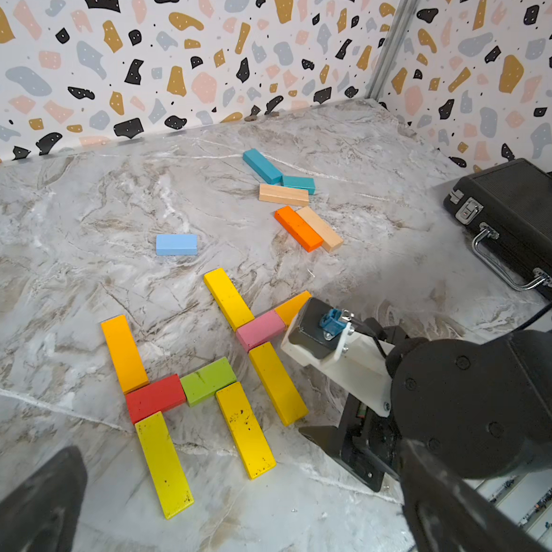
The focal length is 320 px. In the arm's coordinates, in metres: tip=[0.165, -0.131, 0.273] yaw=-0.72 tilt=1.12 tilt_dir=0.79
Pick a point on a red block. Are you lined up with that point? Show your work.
Red block: pixel (162, 395)
Spot straight below the gripper: (204, 512)
Error right in the picture: about -0.052 m
Error up in the picture: about 0.098 m
Picture right, in the arm's axes = (cos(yaw), sin(yaw)) = (cos(-0.72), sin(-0.72)) = (0.752, -0.659)
Picture up, in the arm's axes = (-sin(yaw), cos(yaw)) = (0.659, 0.752)
Move = error right * picture right + error up * picture up = -0.052 * (0.752, -0.659) + 0.098 * (0.659, 0.752) = (0.025, 0.108) m
Target = tip + move = (0.165, -0.131) + (0.025, 0.108) = (0.190, -0.023) m
Distance to move = sqrt(0.025^2 + 0.108^2) = 0.111 m
Lined up (within 0.02 m)? 0.111 >= 0.02, so no
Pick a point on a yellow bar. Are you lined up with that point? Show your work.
Yellow bar: pixel (253, 449)
Spot straight below the gripper: (204, 512)
Error right in the picture: about 0.047 m
Error up in the picture: about 0.050 m
Picture right, in the arm's axes = (cos(yaw), sin(yaw)) = (cos(-0.72), sin(-0.72)) = (0.752, -0.659)
Picture up, in the arm's axes = (-sin(yaw), cos(yaw)) = (0.659, 0.752)
Move = error right * picture right + error up * picture up = 0.047 * (0.752, -0.659) + 0.050 * (0.659, 0.752) = (0.068, 0.007) m
Target = tip + move = (0.165, -0.131) + (0.068, 0.007) = (0.233, -0.124) m
Distance to move = sqrt(0.068^2 + 0.007^2) = 0.068 m
Lined up (within 0.02 m)? 0.068 >= 0.02, so no
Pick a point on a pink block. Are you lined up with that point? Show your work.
Pink block: pixel (257, 333)
Spot straight below the gripper: (204, 512)
Error right in the picture: about 0.053 m
Error up in the picture: about 0.174 m
Picture right, in the arm's axes = (cos(yaw), sin(yaw)) = (cos(-0.72), sin(-0.72)) = (0.752, -0.659)
Picture up, in the arm's axes = (-sin(yaw), cos(yaw)) = (0.659, 0.752)
Move = error right * picture right + error up * picture up = 0.053 * (0.752, -0.659) + 0.174 * (0.659, 0.752) = (0.155, 0.096) m
Target = tip + move = (0.165, -0.131) + (0.155, 0.096) = (0.320, -0.035) m
Distance to move = sqrt(0.155^2 + 0.096^2) = 0.182 m
Lined up (within 0.02 m)? 0.182 >= 0.02, so no
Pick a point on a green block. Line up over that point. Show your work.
Green block: pixel (213, 378)
Spot straight below the gripper: (204, 512)
Error right in the picture: about 0.001 m
Error up in the picture: about 0.118 m
Picture right, in the arm's axes = (cos(yaw), sin(yaw)) = (cos(-0.72), sin(-0.72)) = (0.752, -0.659)
Picture up, in the arm's axes = (-sin(yaw), cos(yaw)) = (0.659, 0.752)
Move = error right * picture right + error up * picture up = 0.001 * (0.752, -0.659) + 0.118 * (0.659, 0.752) = (0.079, 0.088) m
Target = tip + move = (0.165, -0.131) + (0.079, 0.088) = (0.244, -0.043) m
Distance to move = sqrt(0.079^2 + 0.088^2) = 0.118 m
Already lined up (within 0.02 m)? 0.118 >= 0.02, so no
